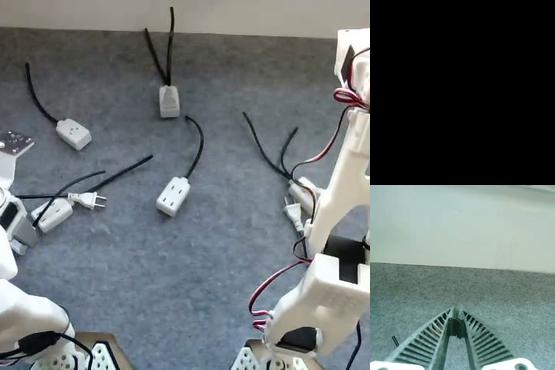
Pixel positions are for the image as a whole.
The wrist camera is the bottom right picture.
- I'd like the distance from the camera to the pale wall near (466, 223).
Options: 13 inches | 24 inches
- 13 inches
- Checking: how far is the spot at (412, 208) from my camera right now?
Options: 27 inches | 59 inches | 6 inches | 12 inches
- 12 inches
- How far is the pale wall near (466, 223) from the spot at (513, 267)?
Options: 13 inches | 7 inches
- 7 inches
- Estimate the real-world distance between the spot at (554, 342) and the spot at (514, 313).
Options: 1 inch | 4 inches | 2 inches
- 4 inches
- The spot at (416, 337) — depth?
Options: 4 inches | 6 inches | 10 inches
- 4 inches
